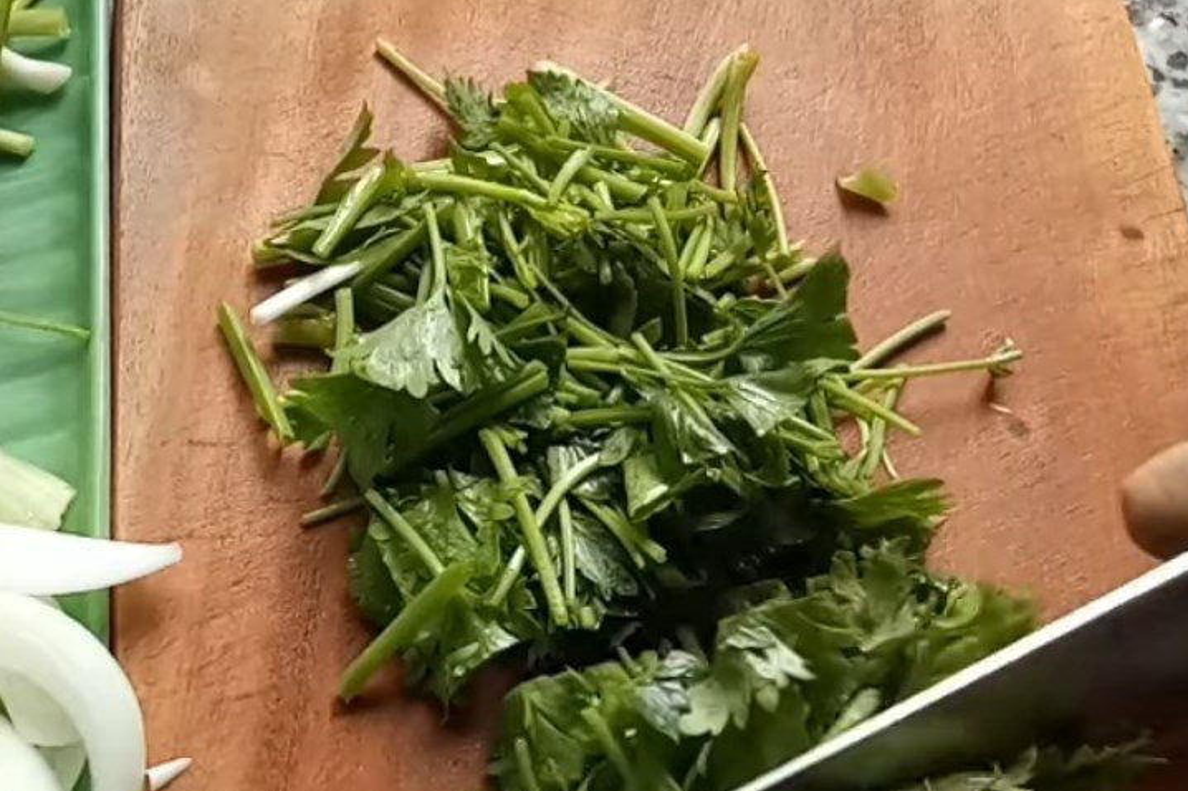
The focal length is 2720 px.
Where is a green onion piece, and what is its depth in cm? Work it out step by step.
Location: (733, 116)
Opposite edges: (723, 189), (743, 48)
Size in the image = √((743 - 723)² + (189 - 48)²) = 142 px
True size ≈ 2.7 cm
Distance from the camera = focal length × true size / size in the image = 2720 × 2.7 / 142 = 51.7 cm
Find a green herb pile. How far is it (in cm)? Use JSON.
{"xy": [667, 550], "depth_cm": 46.6}
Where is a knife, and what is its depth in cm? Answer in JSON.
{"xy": [851, 778], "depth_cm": 43.8}
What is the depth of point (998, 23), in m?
0.532
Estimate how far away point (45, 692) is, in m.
0.444
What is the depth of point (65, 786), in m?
0.446
